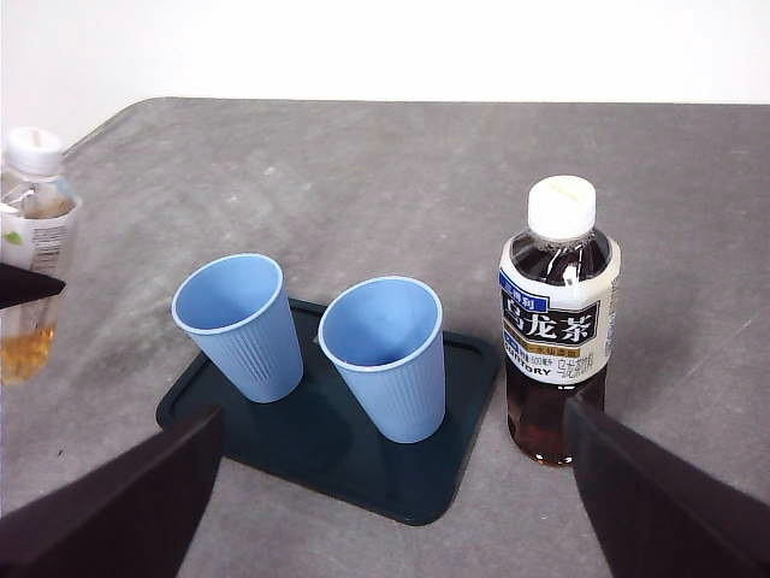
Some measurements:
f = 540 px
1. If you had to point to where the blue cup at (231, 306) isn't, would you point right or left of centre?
right
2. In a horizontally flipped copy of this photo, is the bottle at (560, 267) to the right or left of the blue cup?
left
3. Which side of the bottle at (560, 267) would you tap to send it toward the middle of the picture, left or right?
right
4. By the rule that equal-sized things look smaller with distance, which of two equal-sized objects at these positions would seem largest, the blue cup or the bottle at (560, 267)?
the bottle
